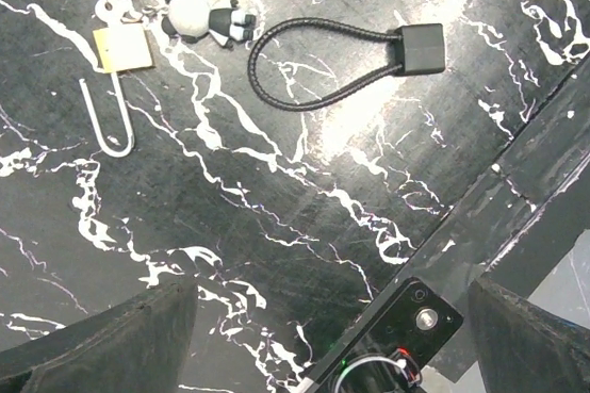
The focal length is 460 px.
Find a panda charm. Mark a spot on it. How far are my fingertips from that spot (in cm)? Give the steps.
Where the fingertips would meet: pixel (329, 286), depth: about 14.9 cm
Panda charm: pixel (193, 19), depth: about 28.7 cm
Forward = object depth - fingertip depth = 28.7 - 14.9 = 13.8 cm
Right of the fingertips: about -8.8 cm
Down from the fingertips: about -15.0 cm
Straight-line distance = sqrt(forward^2 + right^2 + down^2) = sqrt(13.8^2 + (-8.8)^2 + (-15.0)^2) = 22.2 cm
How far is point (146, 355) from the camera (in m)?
0.112
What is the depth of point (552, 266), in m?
0.422
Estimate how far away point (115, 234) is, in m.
0.330
